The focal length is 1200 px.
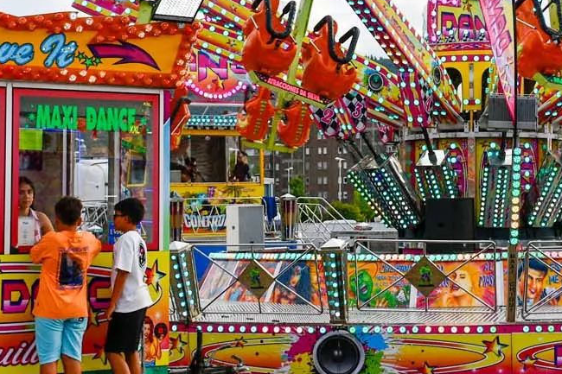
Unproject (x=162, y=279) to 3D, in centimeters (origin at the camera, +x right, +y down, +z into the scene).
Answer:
(-82, 64, 857)

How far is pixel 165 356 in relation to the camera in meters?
8.67

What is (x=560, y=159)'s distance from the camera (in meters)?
19.2

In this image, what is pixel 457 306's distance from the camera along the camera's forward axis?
1254cm

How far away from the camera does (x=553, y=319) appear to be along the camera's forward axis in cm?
1201

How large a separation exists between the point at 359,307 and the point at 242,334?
4.18 feet

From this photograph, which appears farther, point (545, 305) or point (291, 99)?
point (291, 99)

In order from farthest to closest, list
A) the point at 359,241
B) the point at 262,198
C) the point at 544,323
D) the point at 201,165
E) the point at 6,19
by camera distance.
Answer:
1. the point at 201,165
2. the point at 262,198
3. the point at 359,241
4. the point at 544,323
5. the point at 6,19

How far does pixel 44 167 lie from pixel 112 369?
145 cm

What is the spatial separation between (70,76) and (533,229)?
1133 cm

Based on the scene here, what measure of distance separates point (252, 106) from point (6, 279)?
11.2 metres

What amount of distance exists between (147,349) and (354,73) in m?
8.52

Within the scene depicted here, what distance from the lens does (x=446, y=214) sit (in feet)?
53.6

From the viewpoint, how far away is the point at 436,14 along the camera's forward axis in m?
19.6

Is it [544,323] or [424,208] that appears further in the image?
[424,208]

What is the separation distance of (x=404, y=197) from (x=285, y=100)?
2570 mm

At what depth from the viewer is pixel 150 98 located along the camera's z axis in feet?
28.2

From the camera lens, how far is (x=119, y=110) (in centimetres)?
850

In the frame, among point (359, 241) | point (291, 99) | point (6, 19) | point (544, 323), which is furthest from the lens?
point (291, 99)

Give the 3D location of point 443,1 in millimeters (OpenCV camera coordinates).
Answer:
(2692, -3091, 19704)

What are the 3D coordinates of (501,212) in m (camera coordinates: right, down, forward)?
(3.24, 0.38, 17.56)

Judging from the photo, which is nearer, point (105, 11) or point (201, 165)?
point (105, 11)

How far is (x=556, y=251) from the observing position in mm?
12932
